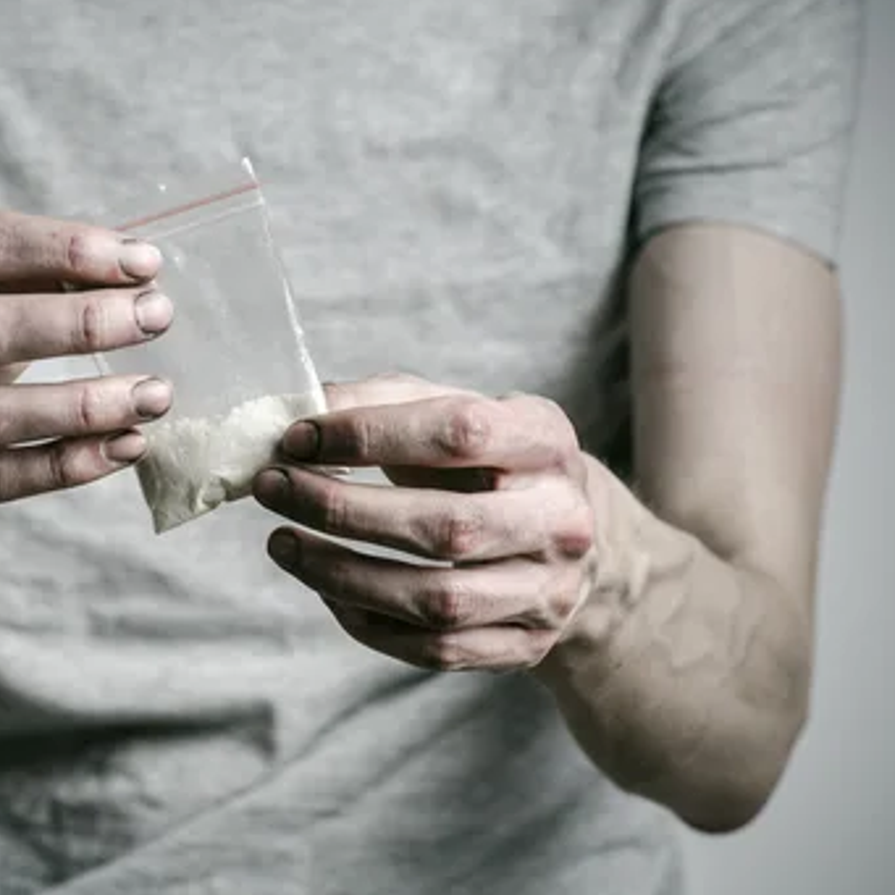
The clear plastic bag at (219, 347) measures 55 mm across.
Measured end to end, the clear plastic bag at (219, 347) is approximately 90 mm.
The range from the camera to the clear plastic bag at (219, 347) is 571 mm.
